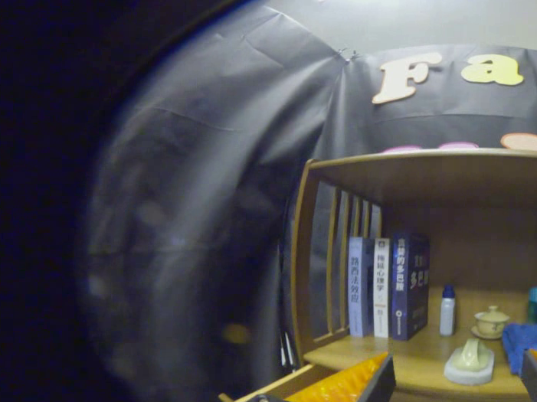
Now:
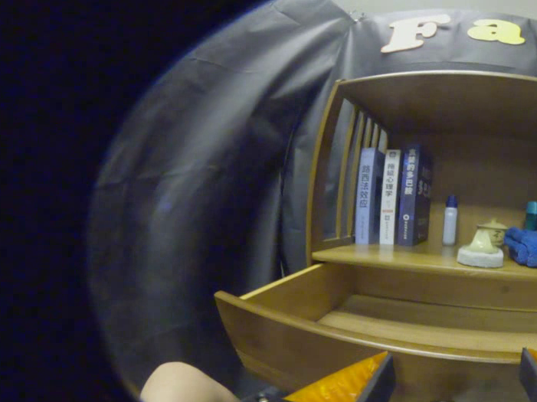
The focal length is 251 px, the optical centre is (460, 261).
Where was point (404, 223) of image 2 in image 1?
[397, 319]
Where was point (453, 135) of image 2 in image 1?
[451, 209]
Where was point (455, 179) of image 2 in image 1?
[453, 260]
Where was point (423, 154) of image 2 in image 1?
[414, 241]
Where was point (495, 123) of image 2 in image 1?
[493, 198]
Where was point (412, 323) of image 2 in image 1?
out of view
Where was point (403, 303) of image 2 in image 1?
[397, 399]
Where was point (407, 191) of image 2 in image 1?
[398, 287]
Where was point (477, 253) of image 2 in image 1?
[463, 372]
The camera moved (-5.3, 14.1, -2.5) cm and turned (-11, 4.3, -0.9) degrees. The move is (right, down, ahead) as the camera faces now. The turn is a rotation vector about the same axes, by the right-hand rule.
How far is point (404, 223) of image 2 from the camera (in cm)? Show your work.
In image 1: (397, 319)
Lens distortion: too large to triangulate
Depth by eye ≈ 57.6 cm
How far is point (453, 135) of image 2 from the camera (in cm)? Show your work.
In image 1: (451, 209)
Lens distortion: too large to triangulate
Depth by eye ≈ 68.9 cm
